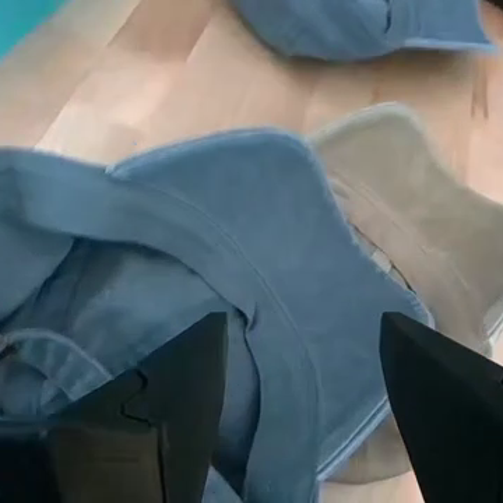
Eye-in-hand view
The axial distance from the jaws to the blue hat at [162, 280] is 11.0 cm.
